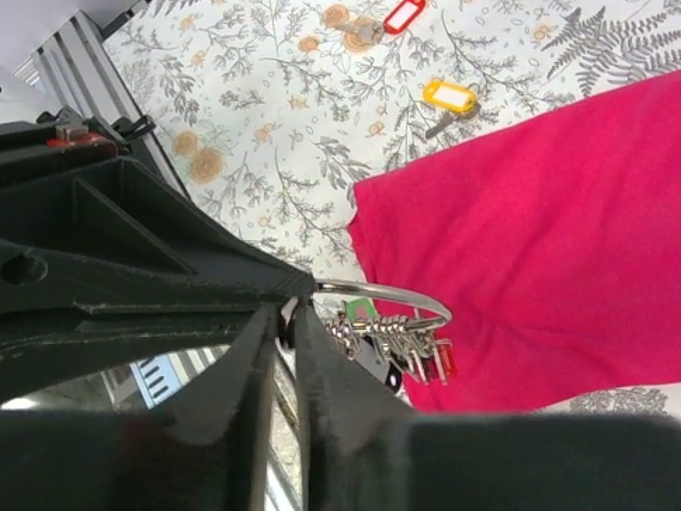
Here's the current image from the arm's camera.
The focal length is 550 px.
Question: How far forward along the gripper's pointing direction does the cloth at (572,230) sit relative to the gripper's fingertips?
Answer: 186 millimetres

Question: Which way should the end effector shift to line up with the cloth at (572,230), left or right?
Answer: right

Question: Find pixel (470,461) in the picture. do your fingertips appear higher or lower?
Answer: higher

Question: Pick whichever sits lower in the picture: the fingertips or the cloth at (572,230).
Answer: the fingertips

